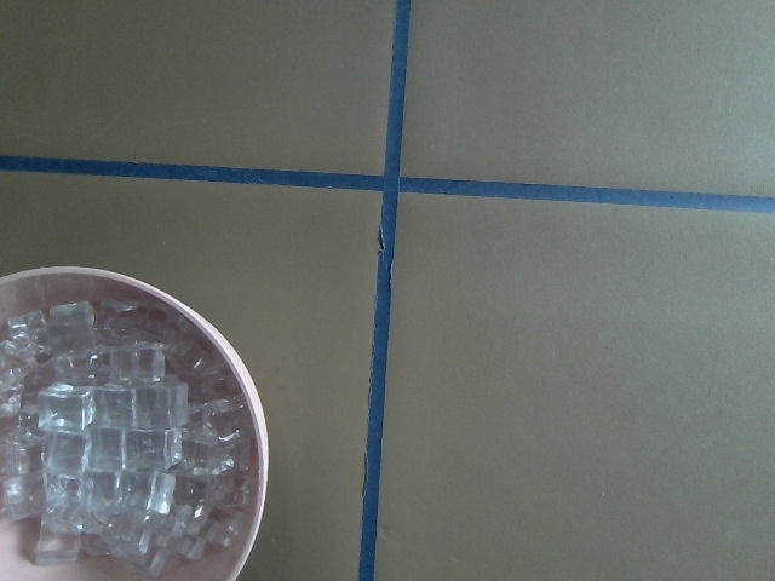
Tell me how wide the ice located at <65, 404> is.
I'd say 3.0 cm.

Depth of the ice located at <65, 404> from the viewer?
Maybe 31.5 cm.

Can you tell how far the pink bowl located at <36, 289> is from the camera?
The camera is 29.8 cm from the pink bowl located at <36, 289>.

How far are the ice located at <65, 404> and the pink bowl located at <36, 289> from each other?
Close to 6.7 cm.

